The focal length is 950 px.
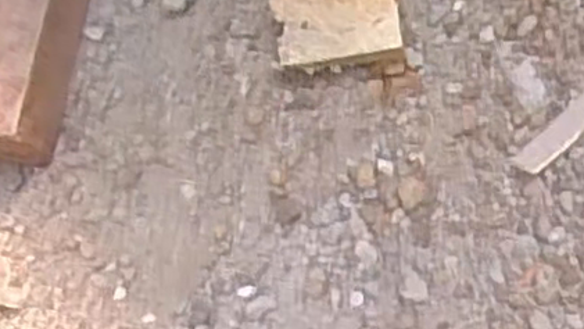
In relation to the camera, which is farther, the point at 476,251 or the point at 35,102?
the point at 35,102

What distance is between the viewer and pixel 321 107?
0.42m

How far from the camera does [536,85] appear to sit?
403 mm

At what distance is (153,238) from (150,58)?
0.08 metres

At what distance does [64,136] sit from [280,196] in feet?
0.34

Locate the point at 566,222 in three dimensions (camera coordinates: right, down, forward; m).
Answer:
(0.112, 0.024, 0.380)

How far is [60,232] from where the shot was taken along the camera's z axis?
1.418 feet

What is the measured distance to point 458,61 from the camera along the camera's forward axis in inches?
16.54

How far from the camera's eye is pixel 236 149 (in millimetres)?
431

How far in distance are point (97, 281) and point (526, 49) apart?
211 millimetres

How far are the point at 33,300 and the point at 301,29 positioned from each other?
6.46 inches

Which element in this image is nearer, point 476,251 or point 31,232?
point 476,251

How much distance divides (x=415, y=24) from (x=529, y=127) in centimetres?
7.4

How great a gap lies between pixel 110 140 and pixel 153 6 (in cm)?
6.8

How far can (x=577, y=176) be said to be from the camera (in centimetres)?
38.6

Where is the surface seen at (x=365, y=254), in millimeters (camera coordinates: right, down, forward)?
(31, 38, 401)

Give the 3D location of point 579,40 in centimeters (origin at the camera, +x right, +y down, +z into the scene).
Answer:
(12.6, -5.4, 40.6)

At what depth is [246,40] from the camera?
1.455 feet

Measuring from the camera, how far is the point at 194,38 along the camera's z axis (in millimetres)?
445

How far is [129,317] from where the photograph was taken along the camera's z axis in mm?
415
